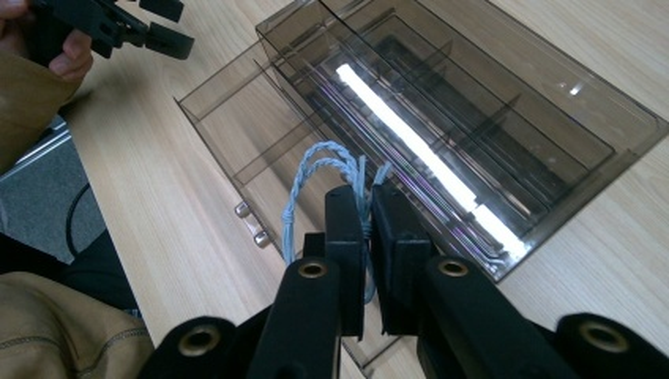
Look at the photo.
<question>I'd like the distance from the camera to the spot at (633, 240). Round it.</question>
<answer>10 inches</answer>
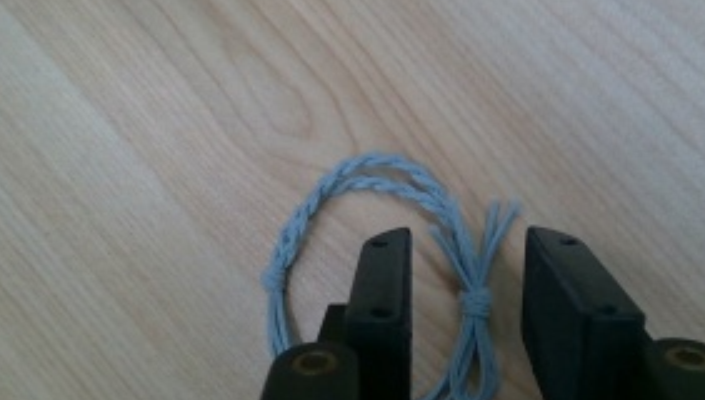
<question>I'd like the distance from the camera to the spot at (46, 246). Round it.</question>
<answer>6 inches</answer>
